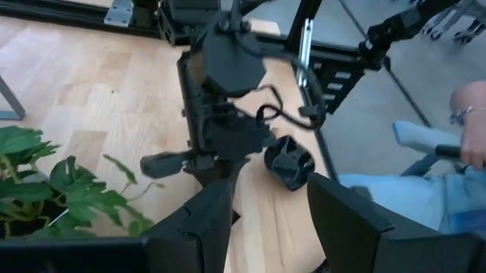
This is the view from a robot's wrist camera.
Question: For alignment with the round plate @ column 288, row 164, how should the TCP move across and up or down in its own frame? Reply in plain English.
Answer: To line the gripper up with the round plate @ column 288, row 164 in its own frame, it should move 6.0 cm right and 11.8 cm down.

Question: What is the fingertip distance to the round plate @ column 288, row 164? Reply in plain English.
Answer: The separation between the fingertips and the round plate measures 29.3 cm.

